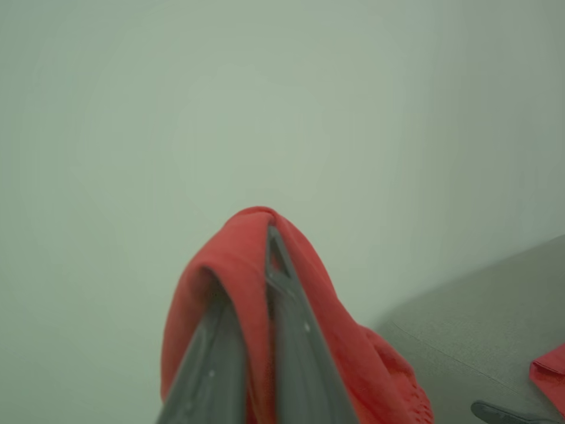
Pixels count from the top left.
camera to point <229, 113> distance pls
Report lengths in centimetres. 51.8cm
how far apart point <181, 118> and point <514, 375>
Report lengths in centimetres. 69.5cm
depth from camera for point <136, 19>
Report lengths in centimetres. 42.5cm
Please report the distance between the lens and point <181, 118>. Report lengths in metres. 0.481m
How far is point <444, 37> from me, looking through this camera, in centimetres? 71.6cm
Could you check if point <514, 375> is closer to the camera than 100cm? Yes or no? yes
